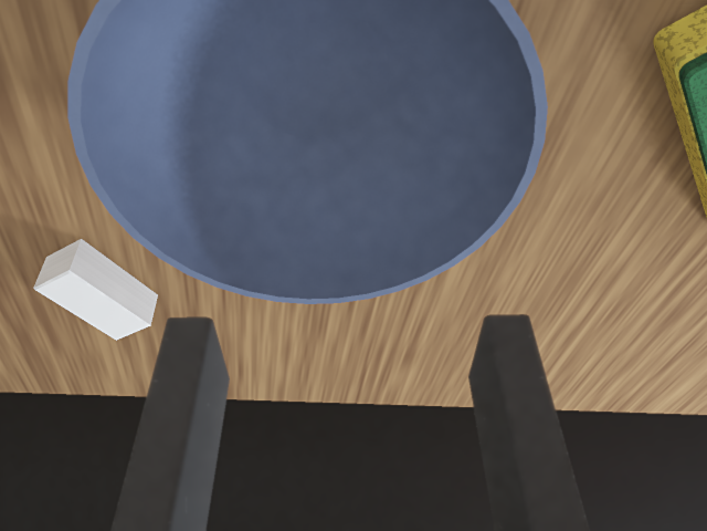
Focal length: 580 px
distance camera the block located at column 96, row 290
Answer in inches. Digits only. 9.6
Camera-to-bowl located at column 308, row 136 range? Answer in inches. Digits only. 8.2
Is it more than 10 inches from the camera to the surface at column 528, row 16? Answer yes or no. No
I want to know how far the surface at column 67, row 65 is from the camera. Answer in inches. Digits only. 7.4
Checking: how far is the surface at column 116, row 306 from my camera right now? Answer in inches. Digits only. 10.0
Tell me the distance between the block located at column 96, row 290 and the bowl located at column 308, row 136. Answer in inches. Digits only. 4.5
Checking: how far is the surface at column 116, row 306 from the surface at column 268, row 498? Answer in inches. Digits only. 16.1
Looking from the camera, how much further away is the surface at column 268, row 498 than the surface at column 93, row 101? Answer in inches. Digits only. 17.5
